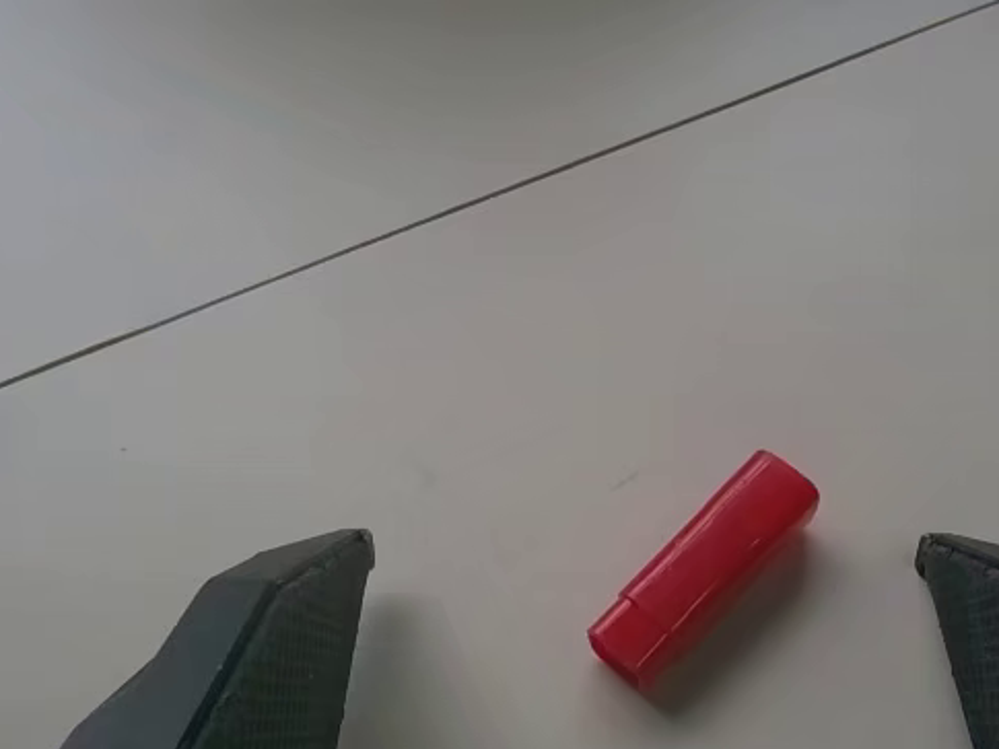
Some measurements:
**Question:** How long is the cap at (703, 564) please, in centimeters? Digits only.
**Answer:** 3

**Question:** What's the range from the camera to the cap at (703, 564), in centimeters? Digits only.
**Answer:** 10

